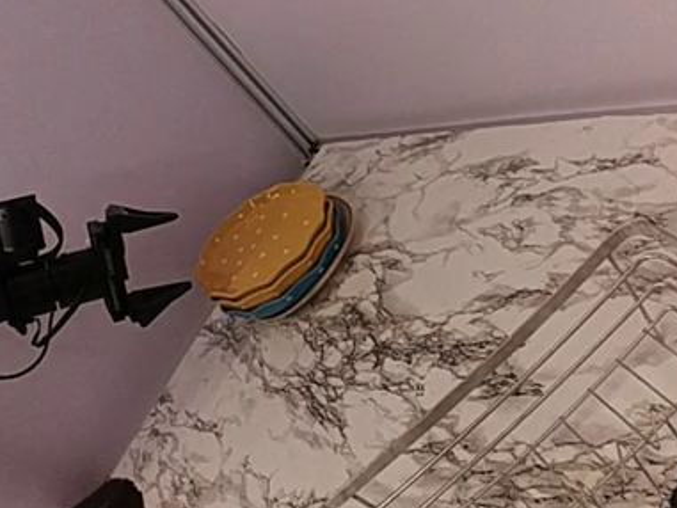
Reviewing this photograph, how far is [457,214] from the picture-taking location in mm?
671

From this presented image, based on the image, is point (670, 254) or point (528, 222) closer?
point (670, 254)

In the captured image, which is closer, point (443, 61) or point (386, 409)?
point (386, 409)

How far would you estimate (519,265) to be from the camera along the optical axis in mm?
566

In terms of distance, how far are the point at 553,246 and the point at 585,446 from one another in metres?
0.207

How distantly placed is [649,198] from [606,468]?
0.255m

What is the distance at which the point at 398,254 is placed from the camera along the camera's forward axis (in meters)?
0.696

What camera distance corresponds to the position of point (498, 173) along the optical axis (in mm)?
668

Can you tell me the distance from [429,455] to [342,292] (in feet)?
0.861

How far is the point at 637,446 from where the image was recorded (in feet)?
1.267

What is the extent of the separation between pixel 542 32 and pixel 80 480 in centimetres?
86.4

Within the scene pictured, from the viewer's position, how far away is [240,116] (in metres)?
0.993

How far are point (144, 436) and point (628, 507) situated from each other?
0.645 metres

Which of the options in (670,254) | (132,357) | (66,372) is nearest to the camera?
(670,254)

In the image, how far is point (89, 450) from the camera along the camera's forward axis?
0.833 meters

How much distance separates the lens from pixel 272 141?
1.036 metres

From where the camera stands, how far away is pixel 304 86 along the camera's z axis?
0.937 m

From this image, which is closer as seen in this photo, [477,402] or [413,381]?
[477,402]

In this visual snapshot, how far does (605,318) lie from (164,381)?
656mm

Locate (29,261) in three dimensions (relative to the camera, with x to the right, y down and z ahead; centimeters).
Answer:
(-32.2, 1.3, 58.4)

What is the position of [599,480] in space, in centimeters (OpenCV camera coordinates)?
(18.2, 16.5, 39.0)

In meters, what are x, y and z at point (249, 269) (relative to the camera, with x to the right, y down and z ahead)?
(-0.109, 0.019, 0.748)

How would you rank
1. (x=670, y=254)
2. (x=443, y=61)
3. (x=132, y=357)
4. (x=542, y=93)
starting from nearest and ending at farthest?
(x=670, y=254), (x=542, y=93), (x=443, y=61), (x=132, y=357)
